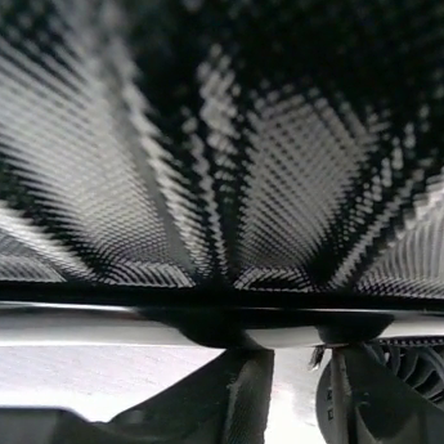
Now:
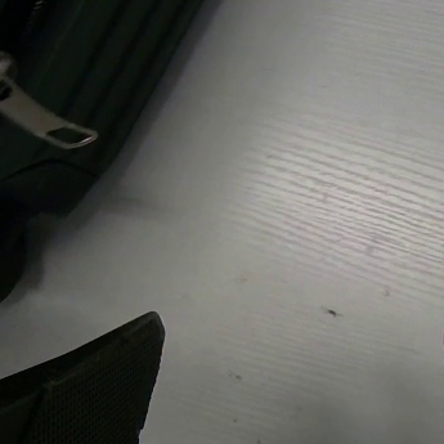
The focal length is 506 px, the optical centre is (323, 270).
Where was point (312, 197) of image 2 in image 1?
hidden
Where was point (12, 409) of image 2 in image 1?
on the gripper
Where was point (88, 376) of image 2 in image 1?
on the gripper
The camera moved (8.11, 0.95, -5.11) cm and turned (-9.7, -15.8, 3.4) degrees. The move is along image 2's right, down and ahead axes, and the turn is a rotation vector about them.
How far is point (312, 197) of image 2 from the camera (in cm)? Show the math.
In image 1: hidden, so can't triangulate
Estimated depth ≈ 26.9 cm
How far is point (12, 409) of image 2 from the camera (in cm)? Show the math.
In image 1: it moves with the camera, so can't triangulate
Estimated depth ≈ 8.0 cm
